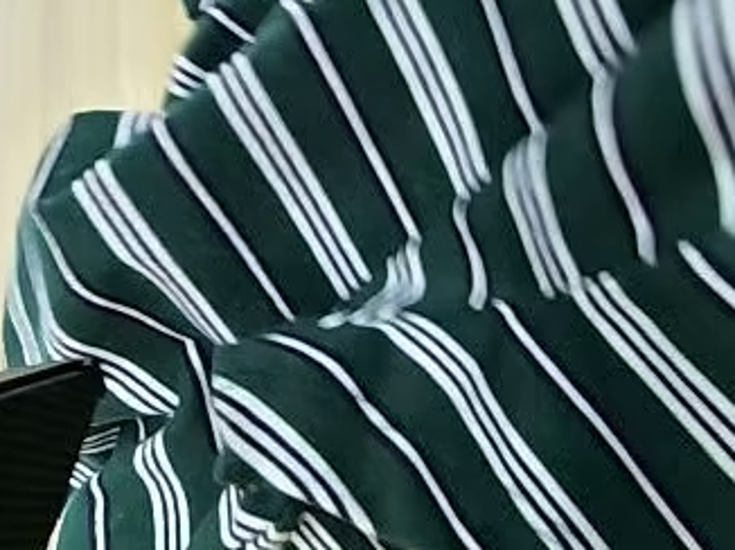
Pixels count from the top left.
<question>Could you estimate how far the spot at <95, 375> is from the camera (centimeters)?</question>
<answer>9.4 centimetres</answer>
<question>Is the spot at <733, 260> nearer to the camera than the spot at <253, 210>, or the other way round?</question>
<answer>The spot at <733, 260></answer>
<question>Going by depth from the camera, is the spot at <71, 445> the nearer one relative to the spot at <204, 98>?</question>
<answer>Yep</answer>
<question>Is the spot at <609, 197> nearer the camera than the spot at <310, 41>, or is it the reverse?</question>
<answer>The spot at <609, 197></answer>
